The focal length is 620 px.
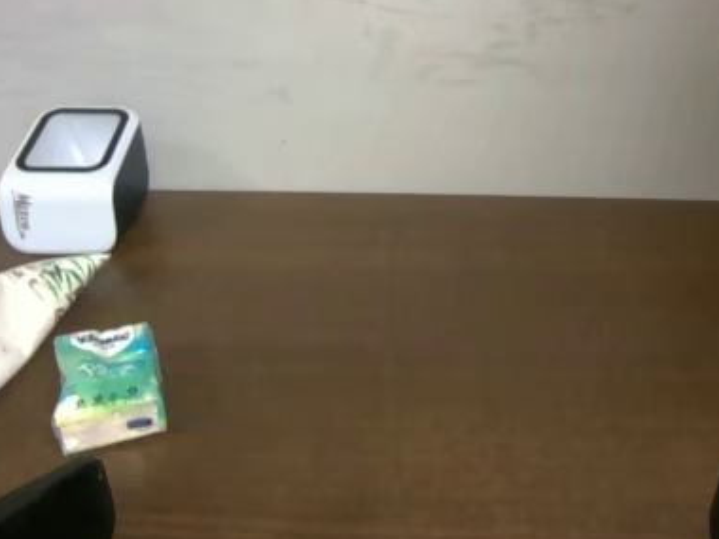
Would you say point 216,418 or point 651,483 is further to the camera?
point 216,418

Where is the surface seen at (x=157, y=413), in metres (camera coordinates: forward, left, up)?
(0.333, 0.105, -0.076)

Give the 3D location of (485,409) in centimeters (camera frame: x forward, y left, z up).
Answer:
(35.3, -7.4, -8.2)

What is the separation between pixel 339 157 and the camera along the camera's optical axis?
615 millimetres

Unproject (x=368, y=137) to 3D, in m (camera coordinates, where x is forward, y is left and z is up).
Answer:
(0.603, -0.010, 0.130)

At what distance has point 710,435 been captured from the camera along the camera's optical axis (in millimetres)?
332

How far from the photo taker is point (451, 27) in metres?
0.548

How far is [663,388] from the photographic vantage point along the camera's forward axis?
14.41 inches

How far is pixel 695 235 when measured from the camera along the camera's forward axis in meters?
0.553

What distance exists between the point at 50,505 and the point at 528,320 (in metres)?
0.386

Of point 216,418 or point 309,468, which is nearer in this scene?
point 309,468

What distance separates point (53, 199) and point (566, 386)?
405 mm

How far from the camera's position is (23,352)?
0.392m

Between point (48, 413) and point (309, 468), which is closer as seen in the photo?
point (309, 468)

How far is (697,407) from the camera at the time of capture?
1.155ft

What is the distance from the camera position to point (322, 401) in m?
0.362

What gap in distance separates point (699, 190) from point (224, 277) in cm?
48.5

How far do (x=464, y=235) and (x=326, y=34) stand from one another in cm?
22.0

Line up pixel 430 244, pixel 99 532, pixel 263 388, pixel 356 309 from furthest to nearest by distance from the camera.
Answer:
pixel 430 244
pixel 356 309
pixel 263 388
pixel 99 532

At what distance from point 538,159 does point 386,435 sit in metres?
0.375

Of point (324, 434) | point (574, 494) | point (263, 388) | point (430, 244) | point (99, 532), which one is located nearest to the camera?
point (99, 532)

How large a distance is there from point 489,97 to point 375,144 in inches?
4.67

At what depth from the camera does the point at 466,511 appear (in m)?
0.292
